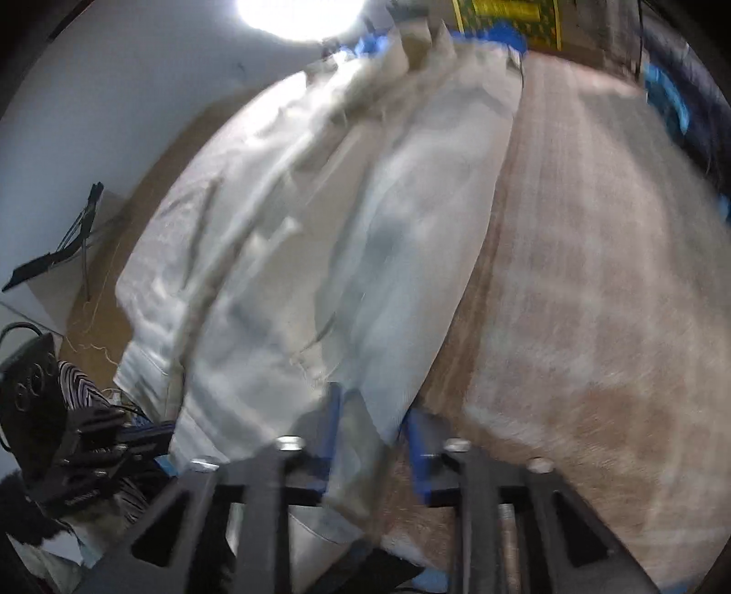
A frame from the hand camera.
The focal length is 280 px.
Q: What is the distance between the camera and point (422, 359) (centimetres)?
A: 12.1 cm
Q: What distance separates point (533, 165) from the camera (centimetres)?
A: 14.0 cm
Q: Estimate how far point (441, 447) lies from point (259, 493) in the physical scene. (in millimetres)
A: 55 mm
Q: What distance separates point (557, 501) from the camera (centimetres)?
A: 4.8 cm
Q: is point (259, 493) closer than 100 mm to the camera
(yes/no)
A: yes
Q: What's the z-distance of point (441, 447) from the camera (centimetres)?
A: 7.8 cm
